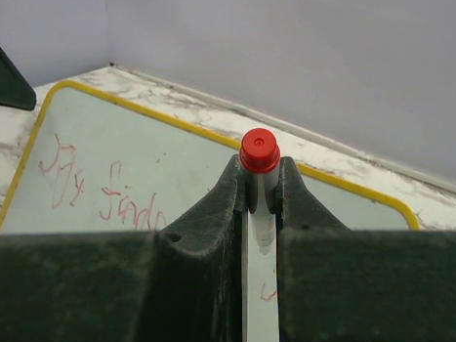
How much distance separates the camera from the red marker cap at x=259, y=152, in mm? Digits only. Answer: 100
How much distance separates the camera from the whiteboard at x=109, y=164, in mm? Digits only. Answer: 282
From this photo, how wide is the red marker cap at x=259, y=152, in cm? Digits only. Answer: 1.0
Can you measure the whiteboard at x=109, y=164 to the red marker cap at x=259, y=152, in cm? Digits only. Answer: 22.1
